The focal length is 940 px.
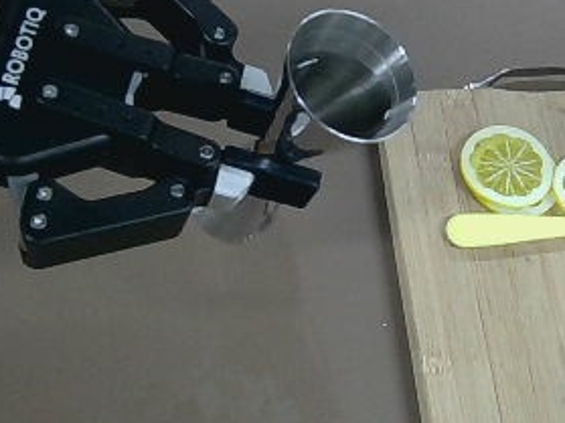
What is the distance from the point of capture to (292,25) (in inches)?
25.56

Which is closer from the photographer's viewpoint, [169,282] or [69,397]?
[69,397]

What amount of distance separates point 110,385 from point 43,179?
0.776 ft

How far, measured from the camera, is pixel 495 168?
0.58m

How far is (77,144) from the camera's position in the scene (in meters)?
0.32

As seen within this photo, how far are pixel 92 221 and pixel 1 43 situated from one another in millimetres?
72

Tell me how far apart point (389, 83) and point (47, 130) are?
0.12m

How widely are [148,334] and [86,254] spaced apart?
0.736ft

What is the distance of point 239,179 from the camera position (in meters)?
0.34

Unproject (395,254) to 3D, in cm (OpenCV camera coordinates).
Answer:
(6.9, 2.6, 56.7)

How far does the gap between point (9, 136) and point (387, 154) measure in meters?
0.31

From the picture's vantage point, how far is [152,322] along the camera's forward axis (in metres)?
0.55

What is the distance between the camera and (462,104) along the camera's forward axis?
610 millimetres

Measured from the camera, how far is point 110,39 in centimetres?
33.5

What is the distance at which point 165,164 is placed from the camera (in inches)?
13.14

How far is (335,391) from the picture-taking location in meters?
0.54

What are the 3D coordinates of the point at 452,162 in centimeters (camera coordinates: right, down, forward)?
(10.8, -3.1, 59.0)

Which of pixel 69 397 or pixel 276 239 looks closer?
pixel 69 397

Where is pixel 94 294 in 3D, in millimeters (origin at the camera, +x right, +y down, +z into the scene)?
(-110, 49, 553)

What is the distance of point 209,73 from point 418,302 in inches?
9.94
